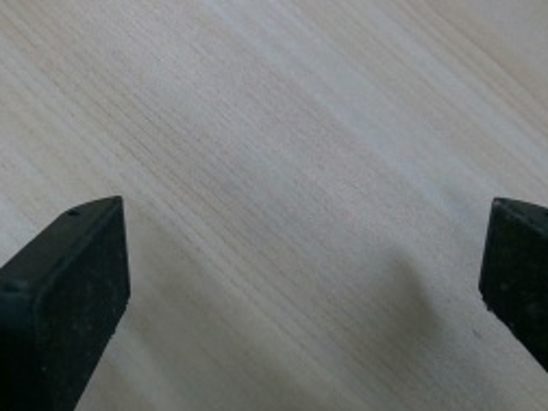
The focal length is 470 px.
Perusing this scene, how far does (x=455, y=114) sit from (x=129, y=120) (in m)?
0.09

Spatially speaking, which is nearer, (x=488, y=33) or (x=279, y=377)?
(x=279, y=377)

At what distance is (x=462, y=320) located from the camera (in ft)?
0.39

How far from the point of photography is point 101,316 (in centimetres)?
8.0

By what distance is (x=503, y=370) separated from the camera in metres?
0.12

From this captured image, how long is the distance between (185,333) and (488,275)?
0.223 ft

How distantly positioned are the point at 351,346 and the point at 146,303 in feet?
0.16

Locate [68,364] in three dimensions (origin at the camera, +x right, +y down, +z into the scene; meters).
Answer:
(-0.030, 0.023, 0.069)

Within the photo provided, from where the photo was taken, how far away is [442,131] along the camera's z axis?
13.2 cm

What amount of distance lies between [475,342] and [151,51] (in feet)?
0.37

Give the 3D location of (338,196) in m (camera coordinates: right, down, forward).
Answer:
(0.017, -0.002, 0.124)

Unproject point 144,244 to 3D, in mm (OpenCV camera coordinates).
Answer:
(-32, 10, 115)

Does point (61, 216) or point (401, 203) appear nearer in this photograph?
point (61, 216)

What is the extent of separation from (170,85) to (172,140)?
0.02 meters

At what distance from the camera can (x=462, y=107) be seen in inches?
5.27

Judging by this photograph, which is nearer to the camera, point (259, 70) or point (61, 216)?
point (61, 216)

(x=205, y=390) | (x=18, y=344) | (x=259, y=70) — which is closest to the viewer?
(x=18, y=344)

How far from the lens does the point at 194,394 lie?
10.8cm

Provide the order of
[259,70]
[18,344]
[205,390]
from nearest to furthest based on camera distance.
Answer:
[18,344], [205,390], [259,70]

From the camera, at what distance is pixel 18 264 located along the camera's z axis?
6.6 centimetres

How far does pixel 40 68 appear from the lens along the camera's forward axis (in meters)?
0.12

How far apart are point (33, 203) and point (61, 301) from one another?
5.8 centimetres

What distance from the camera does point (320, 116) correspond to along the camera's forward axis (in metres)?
0.13
